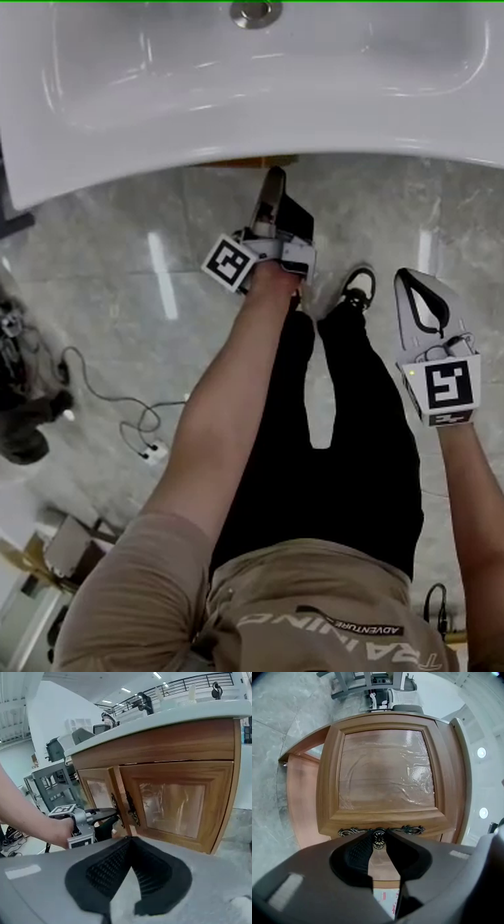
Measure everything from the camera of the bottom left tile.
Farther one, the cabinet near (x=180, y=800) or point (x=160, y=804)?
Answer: It would be point (x=160, y=804).
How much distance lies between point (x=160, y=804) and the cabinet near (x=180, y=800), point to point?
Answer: Roughly 0.058 m in a straight line.
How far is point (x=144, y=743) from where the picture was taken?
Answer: Depth: 0.209 m.
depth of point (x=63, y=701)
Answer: It's roughly 2.487 m from the lens.
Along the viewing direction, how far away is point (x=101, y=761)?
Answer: Around 0.324 m.
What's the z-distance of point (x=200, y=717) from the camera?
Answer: Roughly 0.112 m.
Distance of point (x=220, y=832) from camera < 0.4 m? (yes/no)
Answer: yes
